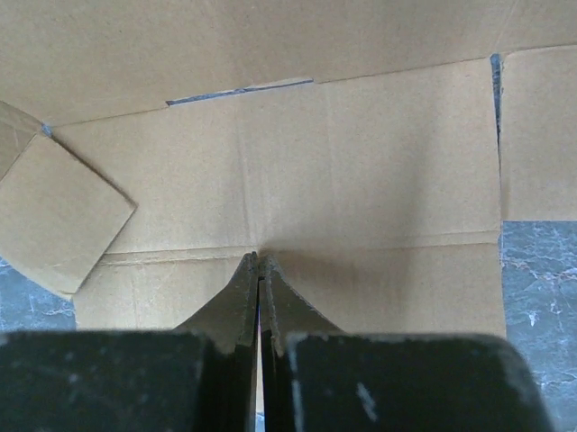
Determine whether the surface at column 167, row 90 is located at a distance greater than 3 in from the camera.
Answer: yep
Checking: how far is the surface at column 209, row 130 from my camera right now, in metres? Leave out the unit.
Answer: 0.155
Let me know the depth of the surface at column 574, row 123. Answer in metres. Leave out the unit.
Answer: 0.134
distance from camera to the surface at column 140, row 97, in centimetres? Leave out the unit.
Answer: 14.9
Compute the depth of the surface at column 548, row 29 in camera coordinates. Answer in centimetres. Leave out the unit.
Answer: 12.6
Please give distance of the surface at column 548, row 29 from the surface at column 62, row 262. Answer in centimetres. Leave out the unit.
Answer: 20.1
